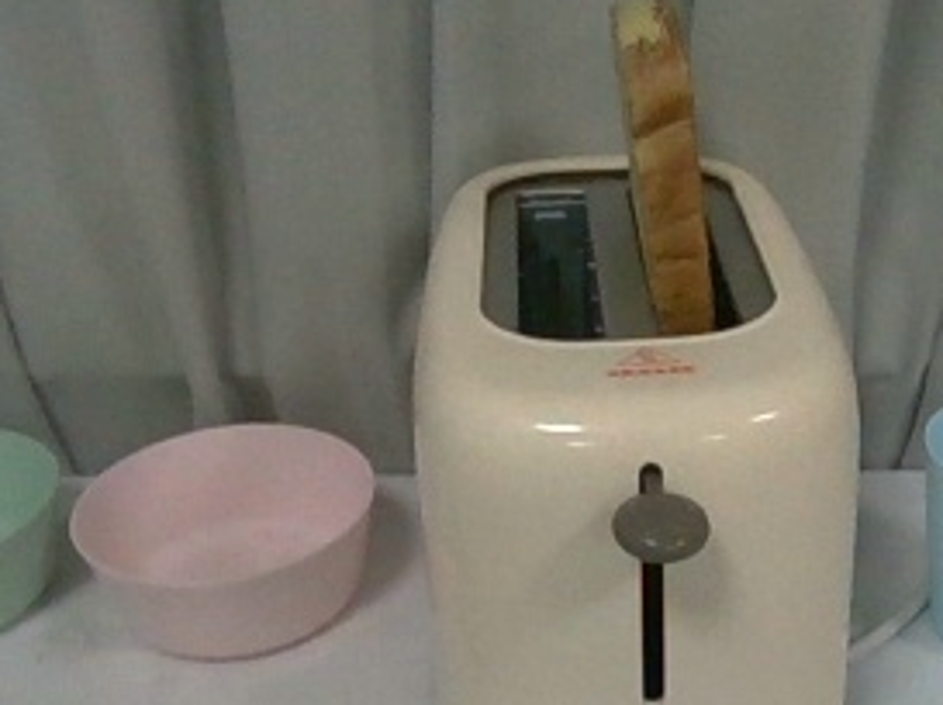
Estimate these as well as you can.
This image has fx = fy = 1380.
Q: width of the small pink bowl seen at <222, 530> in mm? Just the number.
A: 107
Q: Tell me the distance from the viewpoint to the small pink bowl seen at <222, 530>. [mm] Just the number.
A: 574
